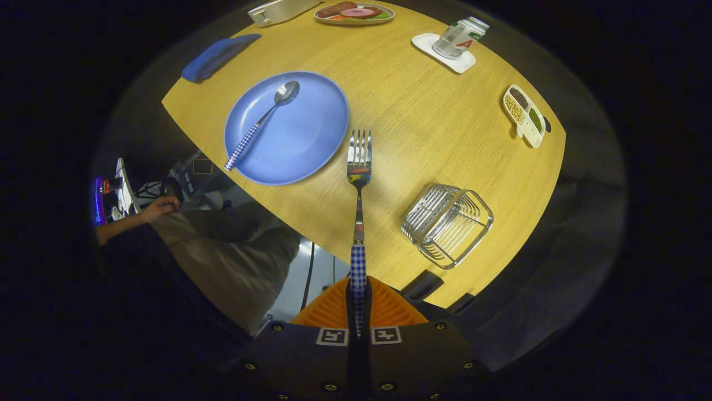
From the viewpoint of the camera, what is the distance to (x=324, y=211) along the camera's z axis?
0.29 m

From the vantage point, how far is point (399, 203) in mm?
291

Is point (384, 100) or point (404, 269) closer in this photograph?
point (384, 100)

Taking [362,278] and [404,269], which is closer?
[362,278]

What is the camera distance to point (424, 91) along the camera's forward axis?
24.0 cm

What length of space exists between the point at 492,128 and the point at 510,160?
88 mm

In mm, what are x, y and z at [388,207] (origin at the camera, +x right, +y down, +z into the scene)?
(45, -1, 292)

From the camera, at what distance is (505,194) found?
0.978 feet

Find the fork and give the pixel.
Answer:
(359, 184)

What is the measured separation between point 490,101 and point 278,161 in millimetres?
436

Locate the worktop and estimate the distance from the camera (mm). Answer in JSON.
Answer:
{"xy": [423, 128], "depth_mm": 259}

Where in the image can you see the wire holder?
[448, 223]

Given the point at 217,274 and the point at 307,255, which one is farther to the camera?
the point at 307,255

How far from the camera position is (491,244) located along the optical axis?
1.077 ft

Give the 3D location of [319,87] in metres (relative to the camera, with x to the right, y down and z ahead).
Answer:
(-0.066, -0.217, 0.223)

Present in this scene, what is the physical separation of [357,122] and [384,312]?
0.905 feet

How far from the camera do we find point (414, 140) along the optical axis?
0.866 ft

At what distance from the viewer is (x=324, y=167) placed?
266 millimetres

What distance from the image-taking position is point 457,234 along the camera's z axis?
0.31 m

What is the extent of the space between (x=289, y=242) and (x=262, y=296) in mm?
299
